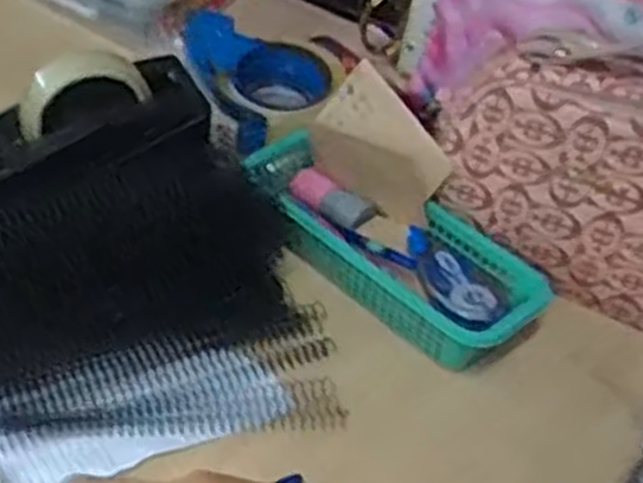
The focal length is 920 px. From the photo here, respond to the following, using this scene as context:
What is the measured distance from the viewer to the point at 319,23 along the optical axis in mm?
991

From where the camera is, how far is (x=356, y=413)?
594 millimetres

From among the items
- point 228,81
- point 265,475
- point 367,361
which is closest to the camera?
point 265,475

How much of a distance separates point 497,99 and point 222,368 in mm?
251

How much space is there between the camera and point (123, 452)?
0.543 metres

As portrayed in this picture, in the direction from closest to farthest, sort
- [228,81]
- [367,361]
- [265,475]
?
[265,475]
[367,361]
[228,81]

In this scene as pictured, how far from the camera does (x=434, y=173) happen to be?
2.236 ft

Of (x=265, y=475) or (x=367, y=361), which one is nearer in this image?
(x=265, y=475)

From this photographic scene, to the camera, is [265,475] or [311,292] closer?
[265,475]

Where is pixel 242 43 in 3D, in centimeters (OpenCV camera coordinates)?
(-7.0, -17.0, 81.5)

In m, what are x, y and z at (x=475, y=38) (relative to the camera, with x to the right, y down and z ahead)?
(0.113, -0.152, 0.750)

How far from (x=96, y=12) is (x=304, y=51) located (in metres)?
0.238

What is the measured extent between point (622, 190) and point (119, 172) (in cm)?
33.9

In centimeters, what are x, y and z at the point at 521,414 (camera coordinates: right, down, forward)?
(13.1, 11.6, 63.3)

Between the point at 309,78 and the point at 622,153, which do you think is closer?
the point at 622,153

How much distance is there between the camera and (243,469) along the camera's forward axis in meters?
0.551

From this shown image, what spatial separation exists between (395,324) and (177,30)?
0.361m

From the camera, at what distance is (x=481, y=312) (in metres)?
0.631

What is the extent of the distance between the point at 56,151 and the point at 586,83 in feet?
1.182

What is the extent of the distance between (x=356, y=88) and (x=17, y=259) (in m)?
0.282

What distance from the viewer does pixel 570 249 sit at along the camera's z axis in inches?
26.62

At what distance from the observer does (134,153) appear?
672 millimetres

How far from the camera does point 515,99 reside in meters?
0.634
